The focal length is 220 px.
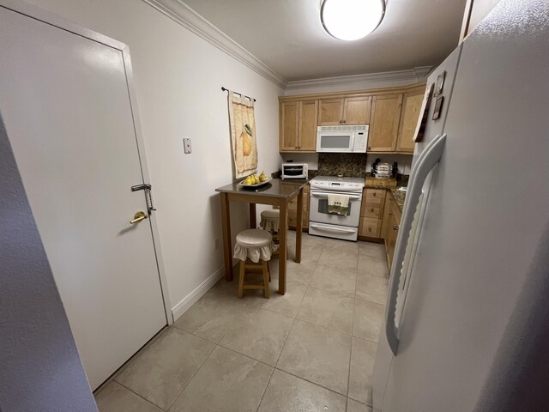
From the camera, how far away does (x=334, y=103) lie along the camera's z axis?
126 inches

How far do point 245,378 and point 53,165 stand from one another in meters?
1.56

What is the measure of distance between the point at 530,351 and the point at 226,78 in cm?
253

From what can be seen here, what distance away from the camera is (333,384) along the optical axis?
4.42 feet

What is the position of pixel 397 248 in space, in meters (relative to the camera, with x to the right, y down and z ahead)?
(0.39, 0.13, 0.69)

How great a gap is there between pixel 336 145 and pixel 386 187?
948mm

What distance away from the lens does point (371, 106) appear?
10.0 ft

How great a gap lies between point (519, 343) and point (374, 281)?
238 cm

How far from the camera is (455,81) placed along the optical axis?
58 centimetres

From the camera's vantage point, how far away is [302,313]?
190 cm

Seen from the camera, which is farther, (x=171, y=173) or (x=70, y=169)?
(x=171, y=173)

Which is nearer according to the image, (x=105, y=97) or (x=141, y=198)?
(x=105, y=97)

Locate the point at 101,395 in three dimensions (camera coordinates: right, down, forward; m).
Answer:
(-1.01, 1.10, 1.28)

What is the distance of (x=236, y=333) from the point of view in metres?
1.70

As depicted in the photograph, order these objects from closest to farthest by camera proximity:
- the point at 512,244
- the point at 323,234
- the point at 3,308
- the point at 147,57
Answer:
the point at 512,244 → the point at 3,308 → the point at 147,57 → the point at 323,234

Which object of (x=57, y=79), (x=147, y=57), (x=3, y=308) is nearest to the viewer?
(x=3, y=308)

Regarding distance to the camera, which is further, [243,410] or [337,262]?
[337,262]

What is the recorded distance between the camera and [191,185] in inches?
74.2

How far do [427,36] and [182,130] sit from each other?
2354mm

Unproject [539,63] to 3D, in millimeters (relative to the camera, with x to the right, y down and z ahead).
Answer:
(333, -178, 275)

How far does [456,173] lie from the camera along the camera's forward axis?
1.58 ft

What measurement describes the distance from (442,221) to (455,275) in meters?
0.15

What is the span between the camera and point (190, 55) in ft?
5.66
